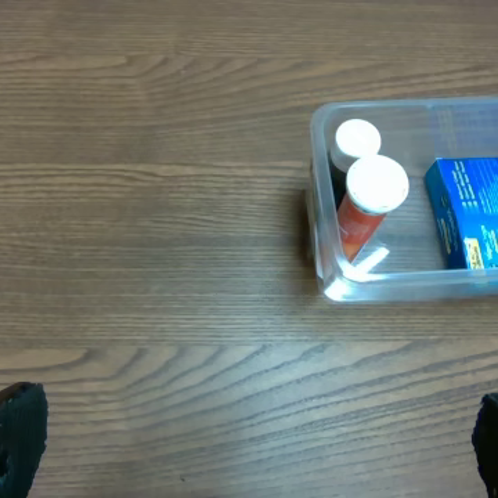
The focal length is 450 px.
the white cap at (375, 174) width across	3.4 centimetres.
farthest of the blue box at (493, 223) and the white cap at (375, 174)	The blue box.
